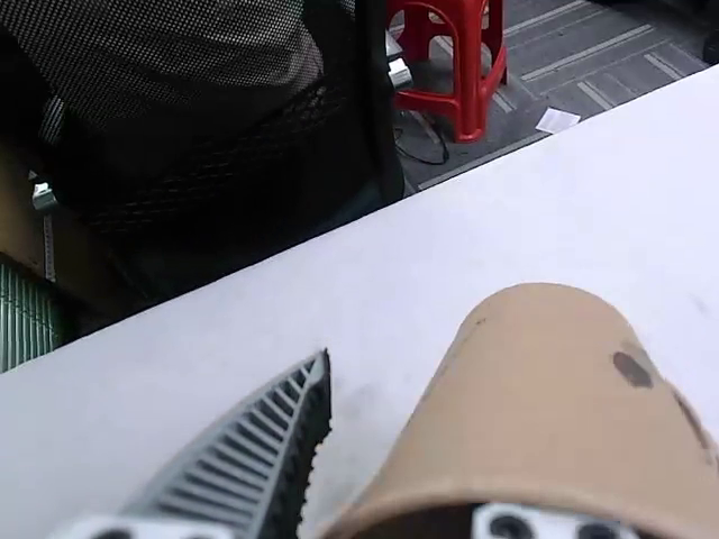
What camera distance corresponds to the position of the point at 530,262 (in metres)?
0.334

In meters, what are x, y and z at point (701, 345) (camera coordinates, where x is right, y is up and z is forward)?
(0.205, -0.048, 0.297)

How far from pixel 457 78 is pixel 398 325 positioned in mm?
811

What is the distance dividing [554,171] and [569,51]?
3.472 ft

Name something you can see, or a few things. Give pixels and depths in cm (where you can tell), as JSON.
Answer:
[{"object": "brown paper cup", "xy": [549, 403]}, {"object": "red stool", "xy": [469, 84], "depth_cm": 100.2}]

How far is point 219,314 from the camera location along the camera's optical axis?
34.9 centimetres

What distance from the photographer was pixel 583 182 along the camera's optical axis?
35.4 centimetres

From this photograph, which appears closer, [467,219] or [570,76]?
[467,219]

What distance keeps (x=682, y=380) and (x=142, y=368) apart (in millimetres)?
330

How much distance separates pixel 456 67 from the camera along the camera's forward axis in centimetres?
100.2

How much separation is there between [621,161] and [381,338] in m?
0.209

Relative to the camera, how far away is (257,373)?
33.0 centimetres

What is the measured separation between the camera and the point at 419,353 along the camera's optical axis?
322mm

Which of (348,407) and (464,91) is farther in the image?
(464,91)

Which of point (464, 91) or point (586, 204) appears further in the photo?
point (464, 91)

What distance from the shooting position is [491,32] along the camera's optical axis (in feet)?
3.650

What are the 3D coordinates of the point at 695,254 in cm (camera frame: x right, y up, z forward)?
(21.8, 0.5, 32.1)

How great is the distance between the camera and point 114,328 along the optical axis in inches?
13.92
